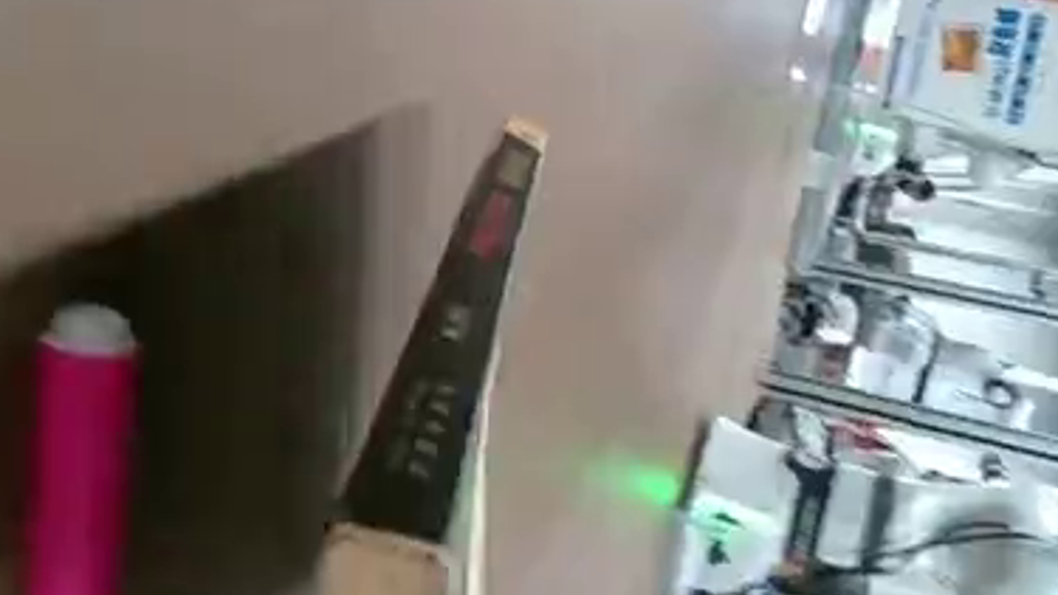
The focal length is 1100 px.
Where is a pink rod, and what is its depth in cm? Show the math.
Pixel: (80, 548)
Edges: (25, 537), (124, 545)
Size in the image = sqrt((124 - 25)**2 + (545 - 537)**2) = 99 px
Actual size ~ 1.8 cm
Distance = focal length * actual size / size in the image = 1100 * 1.8 / 99 = 20.0 cm
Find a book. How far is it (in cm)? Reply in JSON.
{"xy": [418, 458], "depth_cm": 12.2}
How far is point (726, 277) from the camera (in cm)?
108.3
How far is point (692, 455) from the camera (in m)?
1.175
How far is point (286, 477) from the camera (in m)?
0.295
